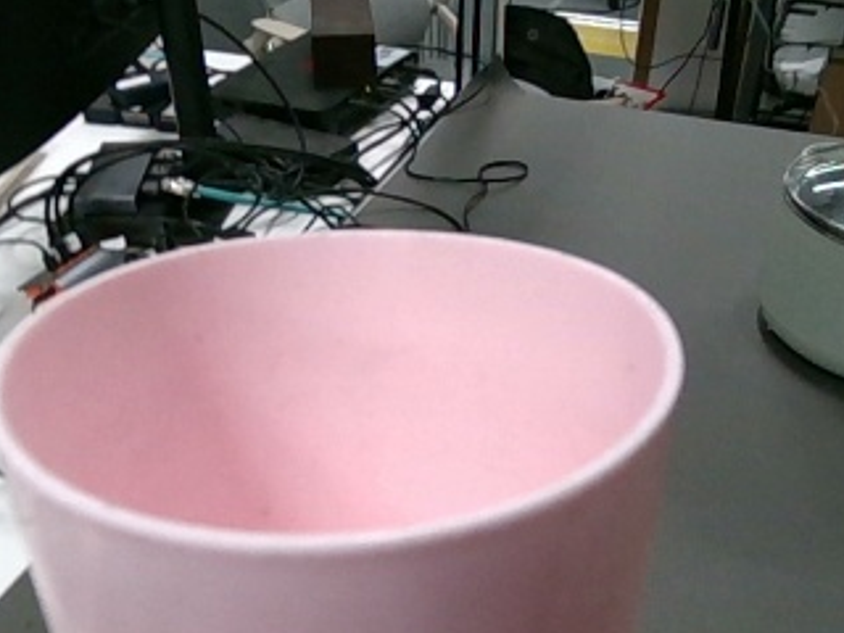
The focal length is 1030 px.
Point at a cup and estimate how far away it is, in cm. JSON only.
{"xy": [338, 476], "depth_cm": 14.2}
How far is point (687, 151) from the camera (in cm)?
127.4
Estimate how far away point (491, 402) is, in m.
0.13
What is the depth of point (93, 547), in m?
0.08
